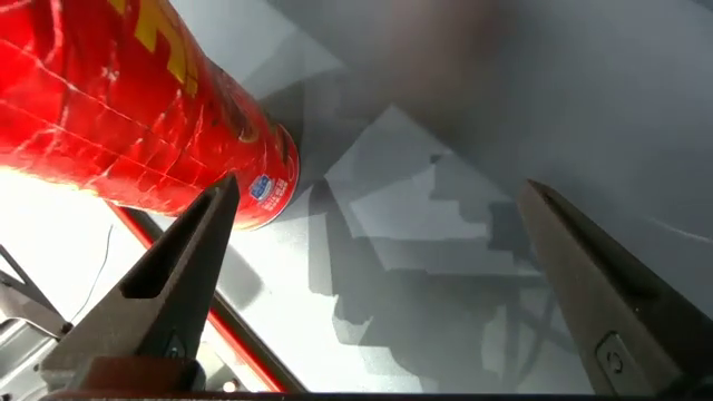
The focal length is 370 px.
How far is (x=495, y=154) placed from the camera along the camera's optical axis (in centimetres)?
21.1

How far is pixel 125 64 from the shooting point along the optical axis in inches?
3.37

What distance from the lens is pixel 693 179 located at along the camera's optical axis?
202 millimetres

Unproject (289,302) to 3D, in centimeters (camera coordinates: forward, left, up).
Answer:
(20.2, 3.5, -5.5)

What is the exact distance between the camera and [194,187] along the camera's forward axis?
13.0cm

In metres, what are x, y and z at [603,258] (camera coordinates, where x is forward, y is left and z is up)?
(0.088, -0.060, -0.014)

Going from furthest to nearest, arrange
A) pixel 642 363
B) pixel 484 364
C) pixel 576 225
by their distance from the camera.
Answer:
pixel 484 364 → pixel 576 225 → pixel 642 363

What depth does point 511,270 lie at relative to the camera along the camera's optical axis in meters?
0.193

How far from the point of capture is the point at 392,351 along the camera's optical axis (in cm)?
19.0

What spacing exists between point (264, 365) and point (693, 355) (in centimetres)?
17.3

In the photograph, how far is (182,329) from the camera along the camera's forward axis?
8.3cm

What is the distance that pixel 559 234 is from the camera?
0.099 metres

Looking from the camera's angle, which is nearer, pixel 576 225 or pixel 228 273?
pixel 576 225

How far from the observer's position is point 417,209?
20.4 centimetres

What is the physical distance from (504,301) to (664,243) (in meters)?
0.094

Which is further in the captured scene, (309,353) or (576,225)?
(309,353)

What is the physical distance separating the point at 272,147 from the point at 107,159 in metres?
0.079

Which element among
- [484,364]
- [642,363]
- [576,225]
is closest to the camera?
[642,363]

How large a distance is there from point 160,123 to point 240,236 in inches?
4.71

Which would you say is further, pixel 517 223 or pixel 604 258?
pixel 517 223

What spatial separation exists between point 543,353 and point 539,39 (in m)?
0.184

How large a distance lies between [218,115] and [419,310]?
0.447ft

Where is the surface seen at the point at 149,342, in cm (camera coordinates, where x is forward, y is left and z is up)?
(7.0, 3.8, -2.7)
